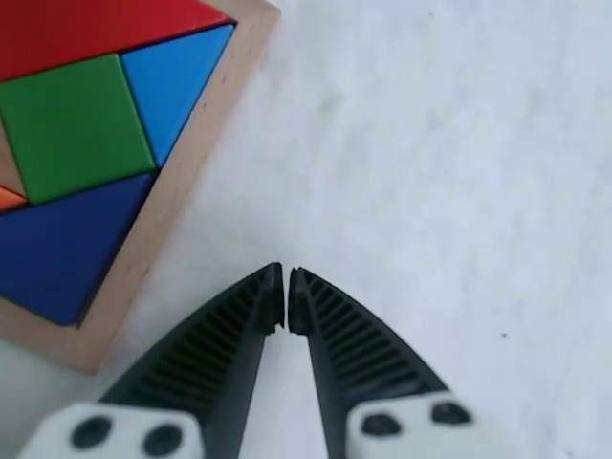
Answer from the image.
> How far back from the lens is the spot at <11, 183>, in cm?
13
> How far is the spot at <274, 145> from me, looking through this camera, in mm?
154
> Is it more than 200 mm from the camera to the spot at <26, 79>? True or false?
False.
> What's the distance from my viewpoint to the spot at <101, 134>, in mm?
136
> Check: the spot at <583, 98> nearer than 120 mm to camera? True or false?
False.
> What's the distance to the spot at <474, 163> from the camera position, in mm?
163
